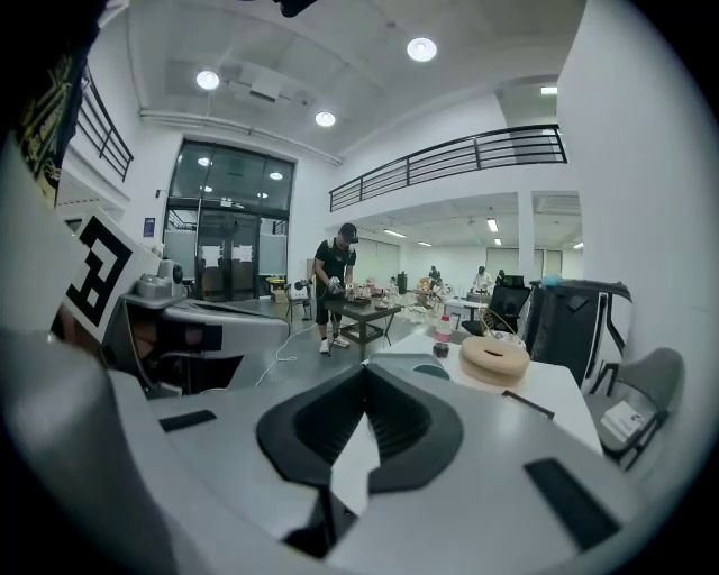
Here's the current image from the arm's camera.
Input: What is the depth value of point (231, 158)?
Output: ~357.5 cm
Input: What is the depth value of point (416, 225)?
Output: ~478.1 cm
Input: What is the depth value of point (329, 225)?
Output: ~559.1 cm
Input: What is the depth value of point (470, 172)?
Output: ~232.6 cm
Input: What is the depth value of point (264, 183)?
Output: ~440.9 cm
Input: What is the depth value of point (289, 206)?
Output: ~507.1 cm
